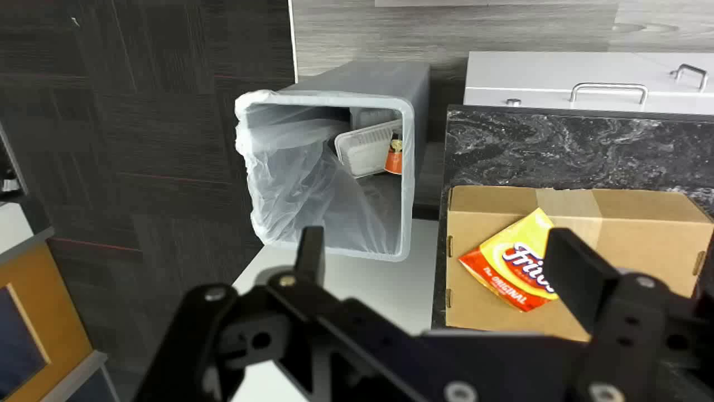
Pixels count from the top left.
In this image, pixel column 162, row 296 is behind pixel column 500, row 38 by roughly one hundred nine centimetres.
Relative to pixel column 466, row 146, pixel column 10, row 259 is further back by one hundred seventy-two centimetres.
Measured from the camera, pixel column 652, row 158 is fifty-six centimetres away.
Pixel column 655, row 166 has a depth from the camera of fifty-seven centimetres.
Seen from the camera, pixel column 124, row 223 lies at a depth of two hundred twenty-six centimetres.
